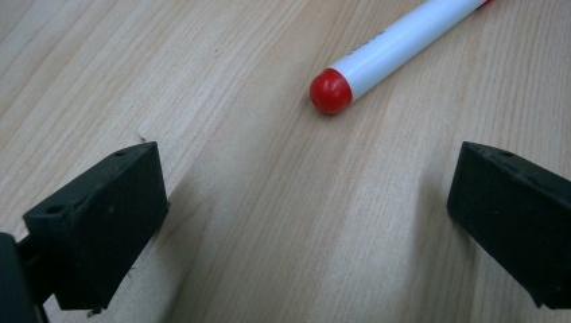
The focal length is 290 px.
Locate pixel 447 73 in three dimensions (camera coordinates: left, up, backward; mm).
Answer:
(-65, 36, -117)

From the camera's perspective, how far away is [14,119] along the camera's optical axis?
0.106 m

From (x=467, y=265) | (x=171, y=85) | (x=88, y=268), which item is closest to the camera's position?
(x=88, y=268)

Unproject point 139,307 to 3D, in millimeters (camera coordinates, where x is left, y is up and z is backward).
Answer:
(42, -42, -83)

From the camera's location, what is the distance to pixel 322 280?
0.285 ft

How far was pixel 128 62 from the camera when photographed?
0.117m

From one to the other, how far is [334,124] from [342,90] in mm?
14

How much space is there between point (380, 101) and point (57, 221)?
10.2cm

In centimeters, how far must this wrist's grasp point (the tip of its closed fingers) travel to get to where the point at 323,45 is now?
5.2

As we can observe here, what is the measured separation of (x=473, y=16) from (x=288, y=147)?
10.4cm

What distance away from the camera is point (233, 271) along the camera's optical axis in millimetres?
87

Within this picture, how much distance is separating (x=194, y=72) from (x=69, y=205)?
7.7 centimetres

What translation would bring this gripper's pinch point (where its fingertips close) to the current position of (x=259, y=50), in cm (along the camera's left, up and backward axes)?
(2.1, 4.8, -0.8)

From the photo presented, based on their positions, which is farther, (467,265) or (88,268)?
(467,265)

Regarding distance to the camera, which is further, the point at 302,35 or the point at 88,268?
the point at 302,35

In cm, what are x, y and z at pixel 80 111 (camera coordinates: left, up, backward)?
(7.7, 1.9, -10.8)

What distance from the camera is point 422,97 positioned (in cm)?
11.2

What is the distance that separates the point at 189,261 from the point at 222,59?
3.04 inches

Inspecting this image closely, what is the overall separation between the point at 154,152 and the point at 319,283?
6.0 centimetres

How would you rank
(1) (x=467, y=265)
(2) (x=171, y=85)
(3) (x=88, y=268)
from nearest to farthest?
(3) (x=88, y=268)
(1) (x=467, y=265)
(2) (x=171, y=85)

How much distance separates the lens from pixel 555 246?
0.184ft

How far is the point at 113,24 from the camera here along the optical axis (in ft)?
0.408

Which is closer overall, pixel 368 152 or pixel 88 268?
pixel 88 268

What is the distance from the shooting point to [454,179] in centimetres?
8.3

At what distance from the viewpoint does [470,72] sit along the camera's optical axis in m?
0.117

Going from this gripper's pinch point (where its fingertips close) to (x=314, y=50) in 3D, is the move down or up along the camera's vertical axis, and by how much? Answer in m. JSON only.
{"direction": "up", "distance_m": 0.048}

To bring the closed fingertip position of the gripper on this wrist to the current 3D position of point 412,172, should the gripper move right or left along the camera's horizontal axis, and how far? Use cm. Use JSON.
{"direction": "right", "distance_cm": 3.4}
